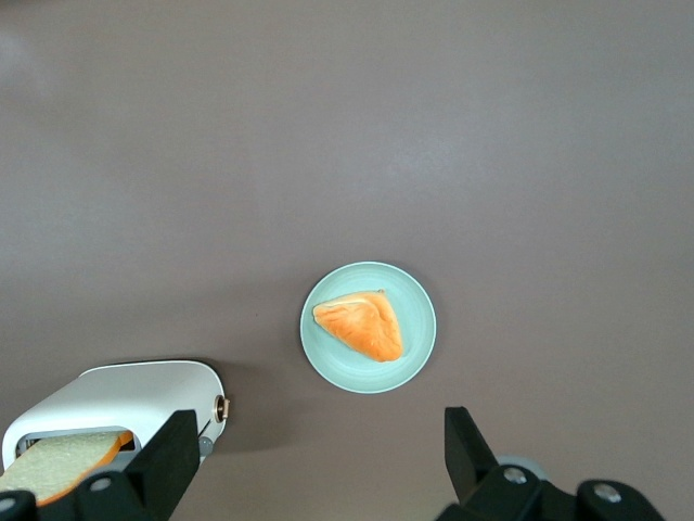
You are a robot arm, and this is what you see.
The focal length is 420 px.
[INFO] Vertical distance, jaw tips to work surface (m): 0.474
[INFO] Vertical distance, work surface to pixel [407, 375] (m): 0.017
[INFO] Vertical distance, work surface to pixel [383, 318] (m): 0.029
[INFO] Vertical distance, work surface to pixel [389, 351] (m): 0.032
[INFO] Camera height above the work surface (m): 0.621
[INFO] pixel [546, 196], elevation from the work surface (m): 0.000
